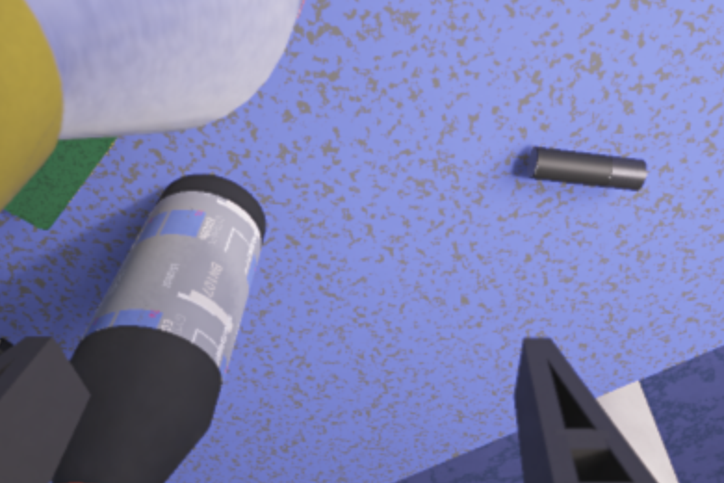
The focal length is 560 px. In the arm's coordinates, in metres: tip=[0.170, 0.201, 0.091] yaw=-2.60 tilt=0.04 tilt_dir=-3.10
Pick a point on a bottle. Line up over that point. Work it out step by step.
Bottle: at (149, 374)
Spot straight below the gripper: (348, 58)
Offset right in the image ≈ -0.059 m
Offset up in the image ≈ -0.054 m
Image right, in the arm's axes = (cos(yaw), sin(yaw)) = (cos(-2.60), sin(-2.60)) = (-0.857, -0.516)
Image up, in the arm's axes = (-sin(yaw), cos(yaw)) = (0.516, -0.857)
Move = offset right * image right + offset up * image up = -0.059 * (-0.857, -0.516) + (-0.054) * (0.516, -0.857) = (0.023, 0.077) m
New position = tip + move = (0.170, 0.201) + (0.023, 0.077) = (0.193, 0.278) m
Distance to move = sqrt(0.023^2 + 0.077^2) = 0.080 m
Lined up before the move (within 0.02 m)? 0.080 >= 0.02, so no
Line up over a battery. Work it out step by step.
Battery: at (587, 169)
Spot straight below the gripper: (348, 58)
Offset right in the image ≈ 0.100 m
Offset up in the image ≈ -0.044 m
Image right, in the arm's axes = (cos(yaw), sin(yaw)) = (cos(-2.60), sin(-2.60)) = (-0.857, -0.516)
Image up, in the arm's axes = (-sin(yaw), cos(yaw)) = (0.516, -0.857)
Move = offset right * image right + offset up * image up = 0.100 * (-0.857, -0.516) + (-0.044) * (0.516, -0.857) = (-0.108, -0.014) m
New position = tip + move = (0.170, 0.201) + (-0.108, -0.014) = (0.062, 0.187) m
Distance to move = sqrt((-0.108)^2 + (-0.014)^2) = 0.109 m
Lined up before the move (within 0.02 m)? 0.109 >= 0.02, so no
